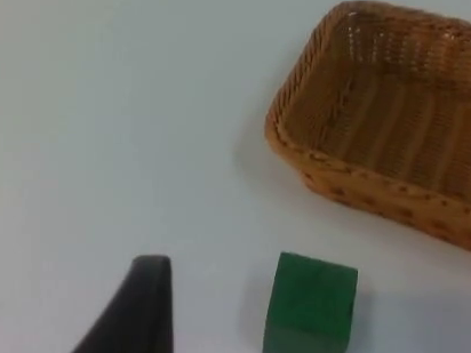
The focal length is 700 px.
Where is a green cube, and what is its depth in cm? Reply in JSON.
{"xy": [314, 291], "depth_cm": 41.8}
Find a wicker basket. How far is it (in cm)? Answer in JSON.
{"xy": [410, 114], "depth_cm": 57.1}
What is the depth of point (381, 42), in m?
0.59
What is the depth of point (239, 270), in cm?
48.4
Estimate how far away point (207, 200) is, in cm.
52.6
